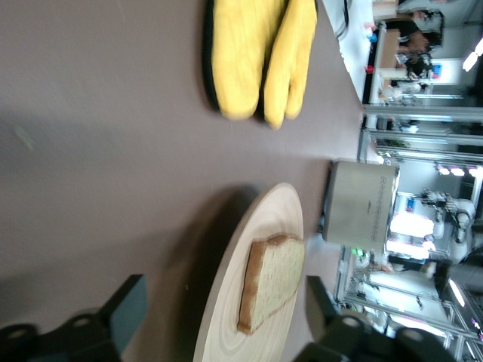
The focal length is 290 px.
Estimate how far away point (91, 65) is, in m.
0.161
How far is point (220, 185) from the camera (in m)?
0.305
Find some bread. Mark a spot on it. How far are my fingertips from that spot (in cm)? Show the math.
Where the fingertips would meet: pixel (225, 294), depth ≈ 16.4 cm
Bread: pixel (273, 278), depth ≈ 37.9 cm
Forward = object depth − fingertip depth = 37.9 − 16.4 = 21.5 cm
Right of the fingertips ≈ 4.9 cm
Down from the fingertips ≈ 6.0 cm
Total distance = √(forward² + right² + down²) = √(21.5² + 4.9² + 6.0²) = 22.9 cm
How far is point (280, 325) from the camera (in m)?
0.467
